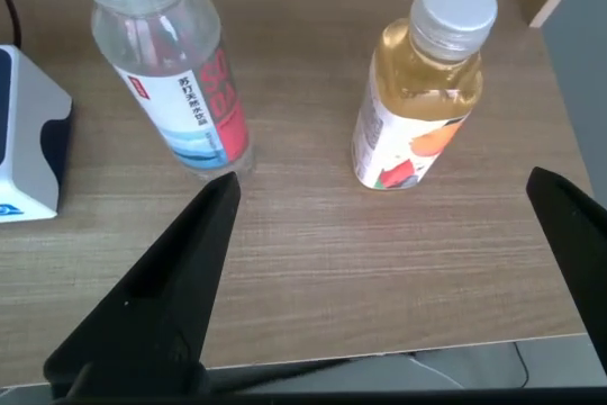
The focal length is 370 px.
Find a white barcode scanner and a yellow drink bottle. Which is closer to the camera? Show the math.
White barcode scanner: pixel (21, 134), depth ≈ 25.2 cm
Yellow drink bottle: pixel (422, 101), depth ≈ 20.5 cm
Depths: 20.5 < 25.2
Closer: yellow drink bottle
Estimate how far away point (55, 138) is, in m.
0.29
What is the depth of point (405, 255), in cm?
31.4
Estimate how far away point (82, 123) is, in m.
0.32
